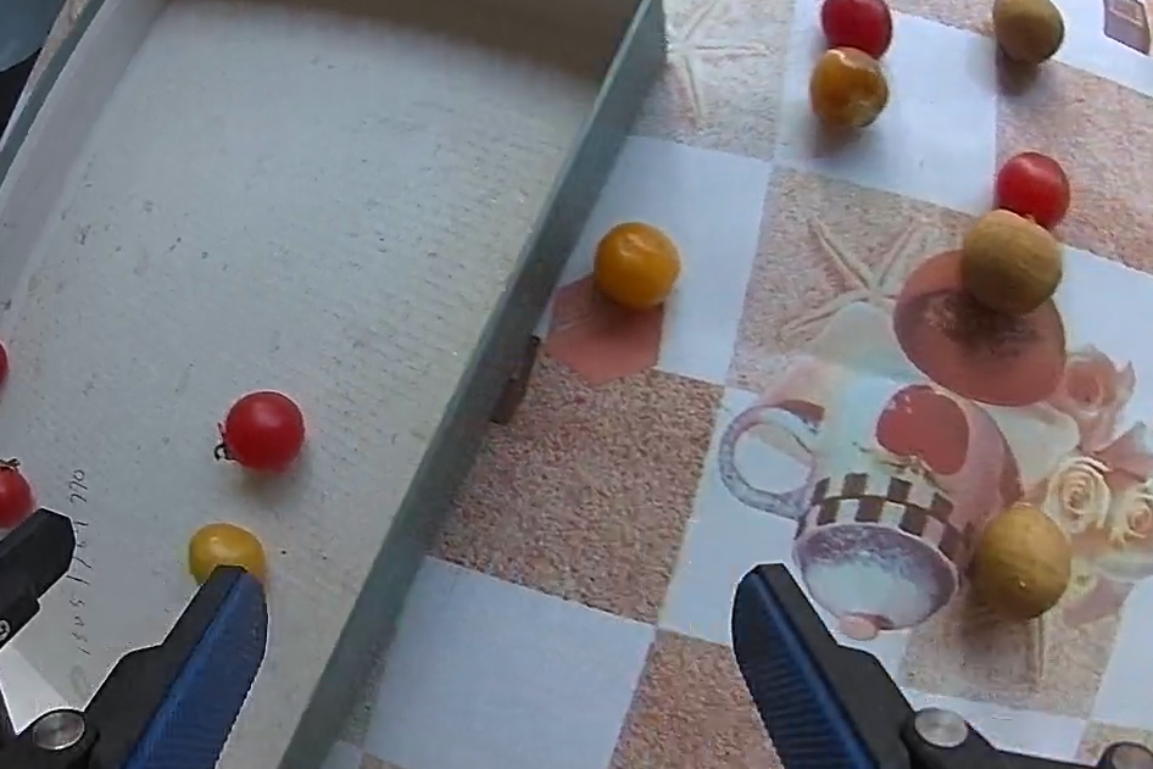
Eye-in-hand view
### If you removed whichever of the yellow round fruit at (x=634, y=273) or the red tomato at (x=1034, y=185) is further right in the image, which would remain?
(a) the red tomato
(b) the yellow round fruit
(b)

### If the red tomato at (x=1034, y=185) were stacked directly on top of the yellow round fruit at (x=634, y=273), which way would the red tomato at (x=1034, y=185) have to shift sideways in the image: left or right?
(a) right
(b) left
(b)

